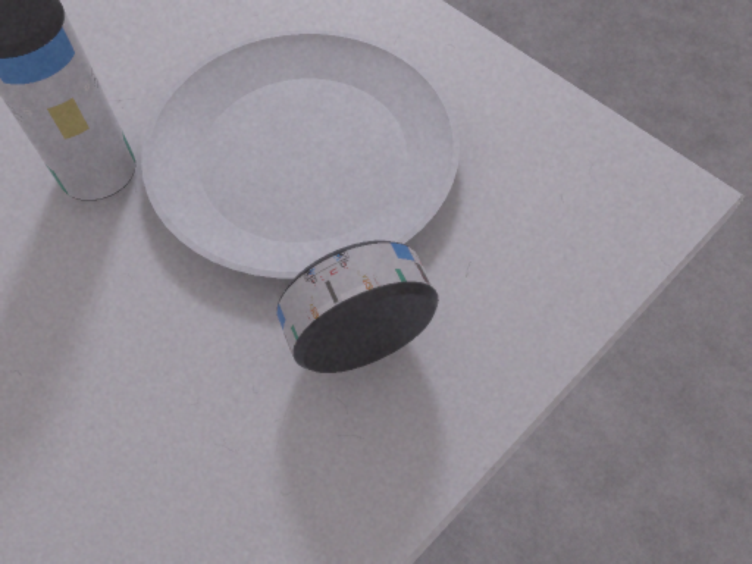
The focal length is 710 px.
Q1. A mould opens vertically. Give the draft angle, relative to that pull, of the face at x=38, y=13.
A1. roughly 90°

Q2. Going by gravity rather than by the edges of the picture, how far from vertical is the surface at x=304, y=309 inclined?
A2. roughly 45°

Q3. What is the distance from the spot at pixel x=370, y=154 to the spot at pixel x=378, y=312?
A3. roughly 0.168 m

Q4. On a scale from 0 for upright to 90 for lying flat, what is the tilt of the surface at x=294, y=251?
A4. roughly 68°

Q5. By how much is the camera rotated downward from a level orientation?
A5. roughly 61°

